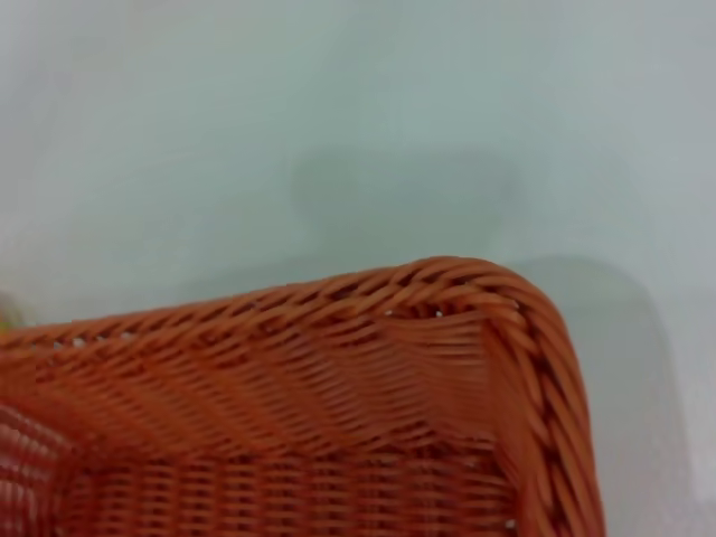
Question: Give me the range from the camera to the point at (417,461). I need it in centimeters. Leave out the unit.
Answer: 25.2

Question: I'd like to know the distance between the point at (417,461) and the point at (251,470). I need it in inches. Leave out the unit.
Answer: 2.8

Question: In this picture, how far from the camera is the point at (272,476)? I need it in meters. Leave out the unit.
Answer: 0.273

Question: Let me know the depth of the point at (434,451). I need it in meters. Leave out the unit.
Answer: 0.253

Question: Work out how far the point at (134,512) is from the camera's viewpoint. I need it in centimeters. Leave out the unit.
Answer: 29.1

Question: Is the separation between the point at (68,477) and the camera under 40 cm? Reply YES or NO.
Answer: YES

